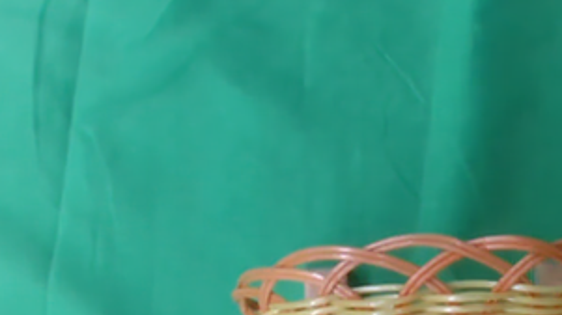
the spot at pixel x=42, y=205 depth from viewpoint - 44.7 cm.
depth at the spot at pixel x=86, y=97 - 44.4 cm.
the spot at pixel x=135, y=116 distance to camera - 44.3 cm.
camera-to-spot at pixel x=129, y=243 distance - 44.5 cm.
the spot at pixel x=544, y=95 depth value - 43.0 cm.
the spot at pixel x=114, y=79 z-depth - 44.3 cm.
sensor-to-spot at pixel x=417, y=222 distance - 43.7 cm.
